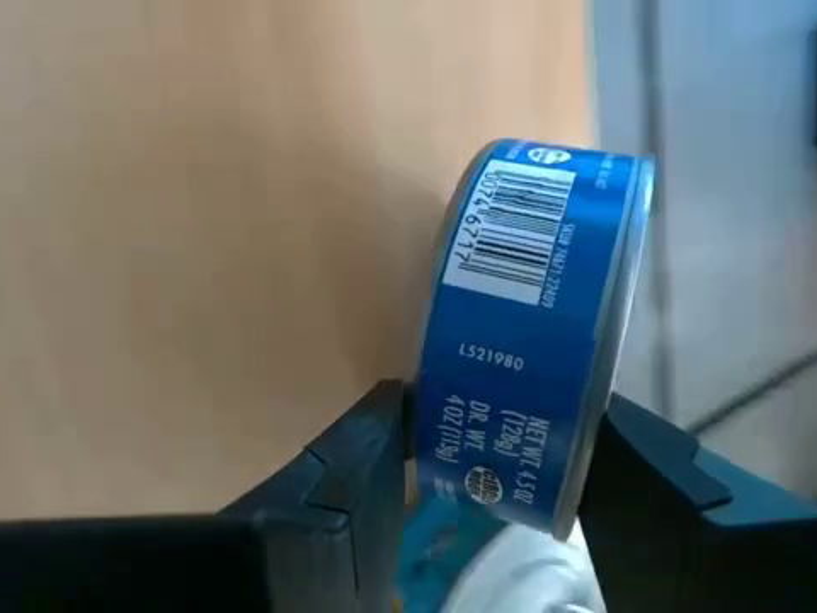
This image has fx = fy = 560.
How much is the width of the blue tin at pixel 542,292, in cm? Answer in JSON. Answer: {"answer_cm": 2.9}
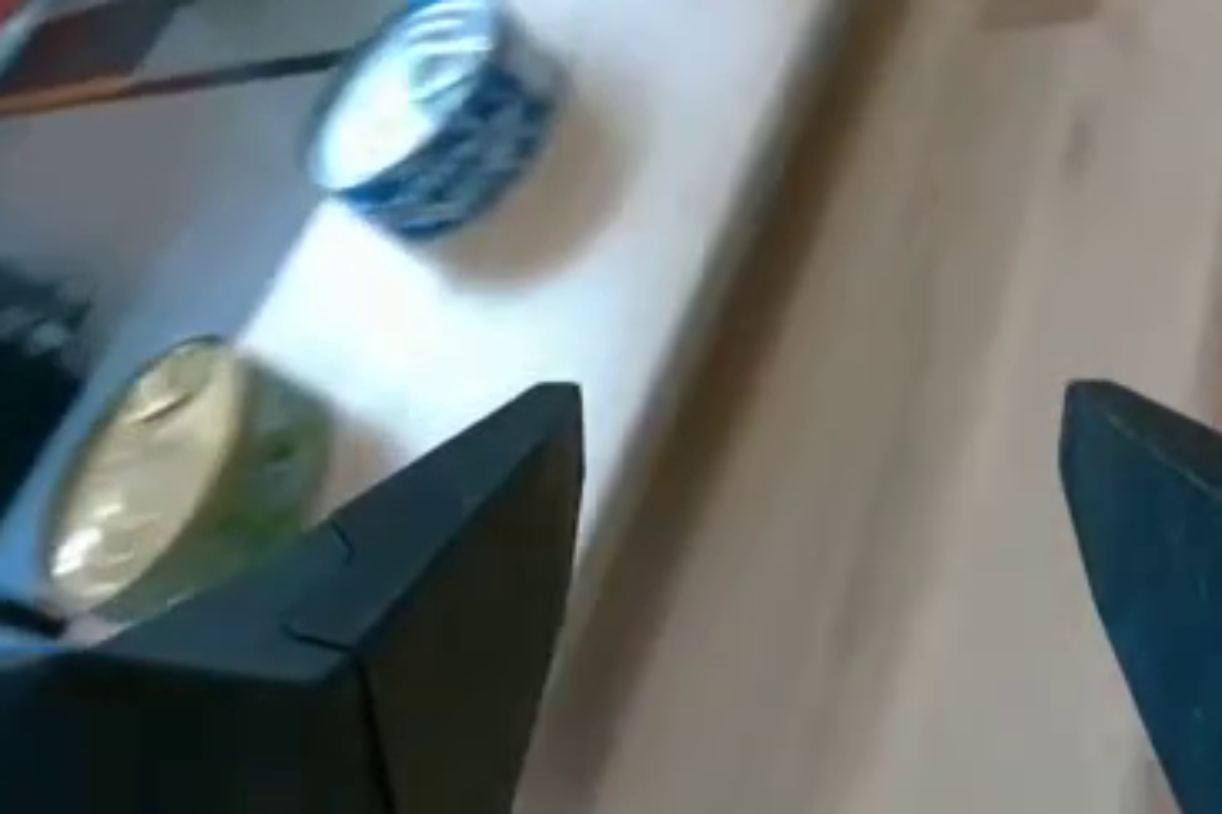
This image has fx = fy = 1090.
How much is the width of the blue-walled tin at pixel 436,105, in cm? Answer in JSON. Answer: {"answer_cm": 7.8}
